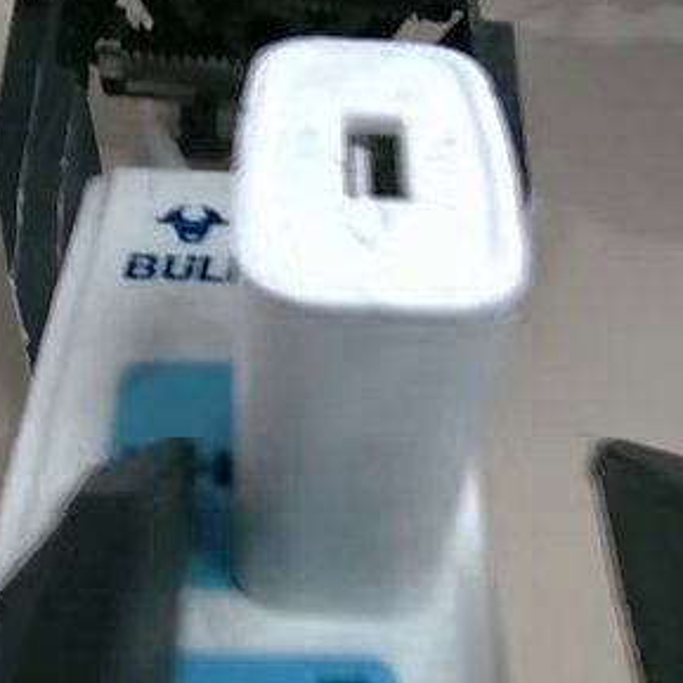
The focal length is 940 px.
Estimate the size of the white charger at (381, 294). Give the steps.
Actual size ≈ 6.1 cm
Edge pixels: (381, 43), (381, 610)
Size in pixels = 610 - 43 = 567 px
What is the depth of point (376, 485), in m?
0.09
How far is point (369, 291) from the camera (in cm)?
7.6
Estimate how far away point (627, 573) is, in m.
0.10
